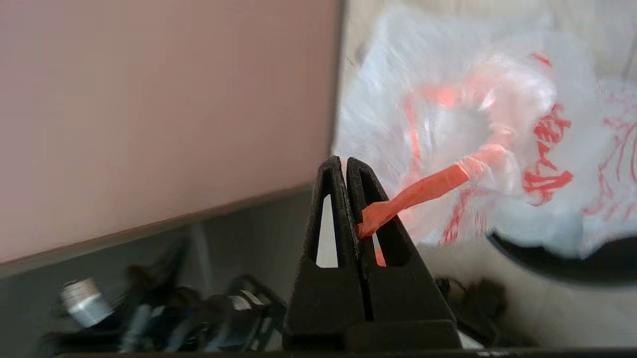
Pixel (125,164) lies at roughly 22.5 in from the camera.
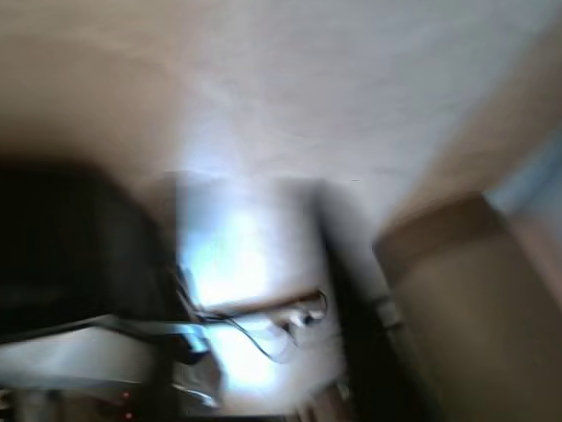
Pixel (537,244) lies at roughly 43.2 in from the camera.
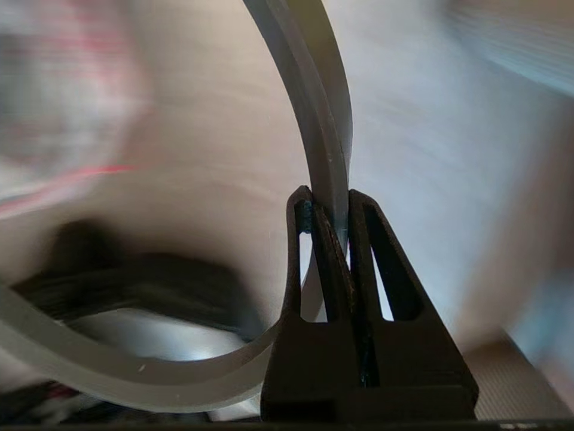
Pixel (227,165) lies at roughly 25.6 in from the camera.
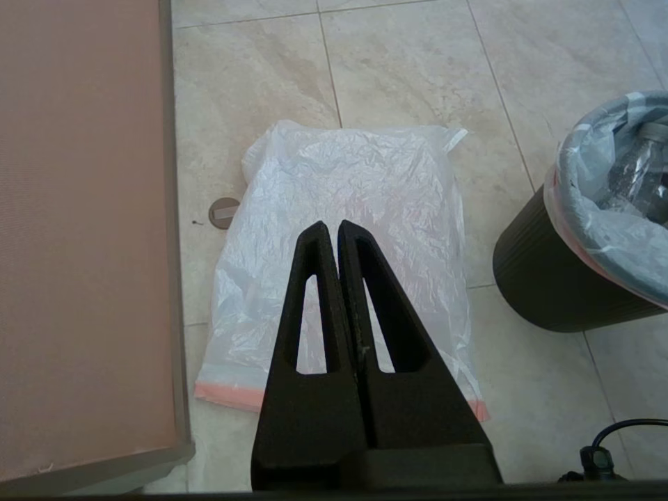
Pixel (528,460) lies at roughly 25.7 in from the camera.
